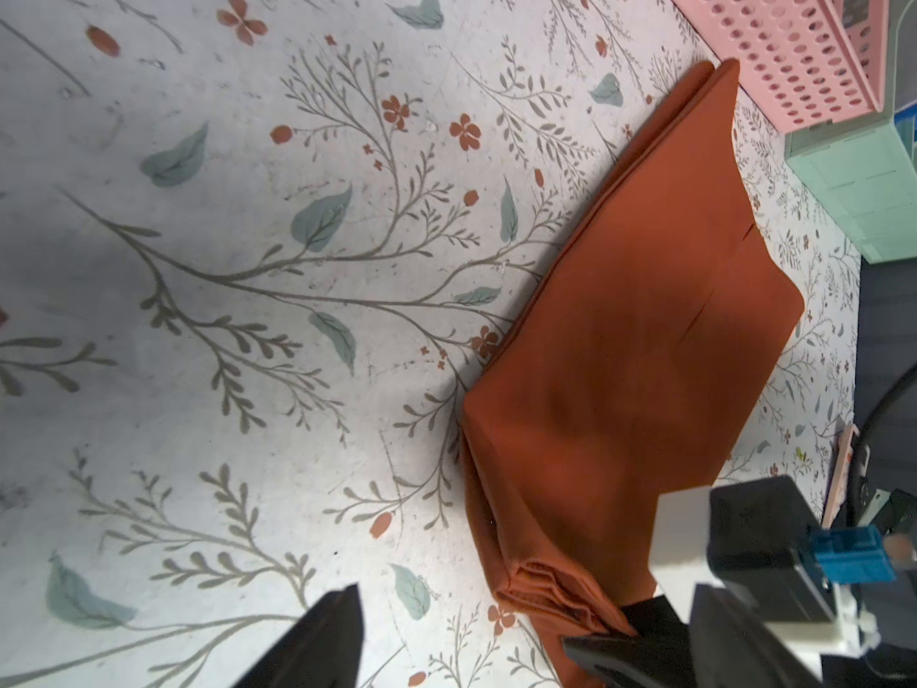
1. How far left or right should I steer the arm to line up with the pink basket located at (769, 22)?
right by 18.7 cm
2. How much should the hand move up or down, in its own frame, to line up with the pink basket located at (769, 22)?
up by 15.6 cm
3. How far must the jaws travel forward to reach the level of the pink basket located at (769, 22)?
33.7 cm
